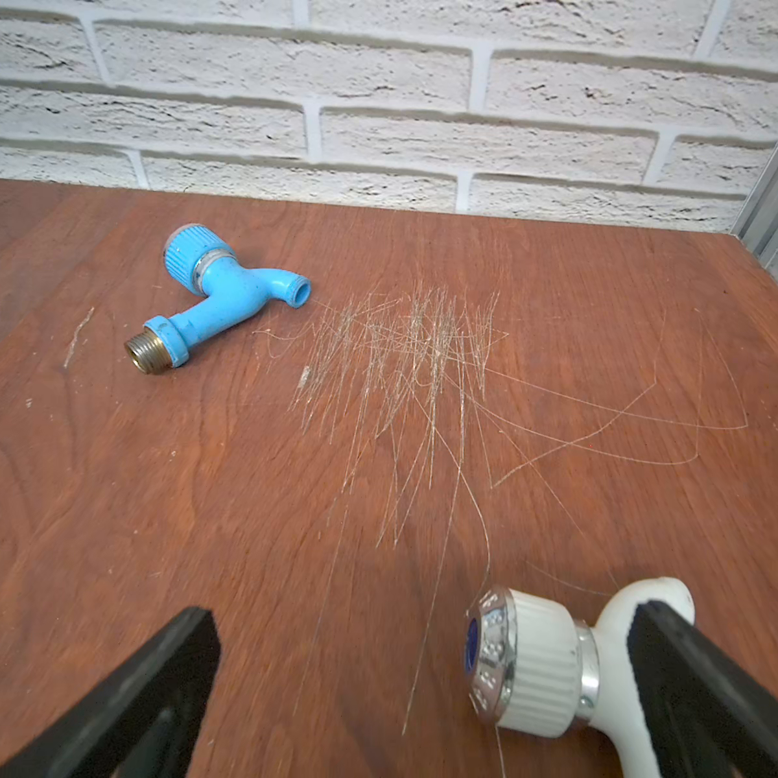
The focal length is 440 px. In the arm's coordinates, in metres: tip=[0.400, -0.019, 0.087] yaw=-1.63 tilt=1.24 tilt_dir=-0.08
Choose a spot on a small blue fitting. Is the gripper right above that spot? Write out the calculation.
Small blue fitting: at (233, 287)
Where the gripper would land: (421, 708)
Error right in the image ≈ -0.113 m
Error up in the image ≈ 0.185 m
Image right, in the arm's axes = (cos(yaw), sin(yaw)) = (cos(-1.63), sin(-1.63)) = (-0.059, -0.998)
Image up, in the arm's axes = (-sin(yaw), cos(yaw)) = (0.998, -0.059)
Move = error right × image right + error up × image up = -0.113 × (-0.059, -0.998) + 0.185 × (0.998, -0.059) = (0.191, 0.102) m
Goal = tip + move = (0.400, -0.019) + (0.191, 0.102) = (0.591, 0.083) m
Distance to move = √(0.191² + 0.102²) = 0.217 m
Lined up (within 0.02 m)? 0.217 ≥ 0.02, so no
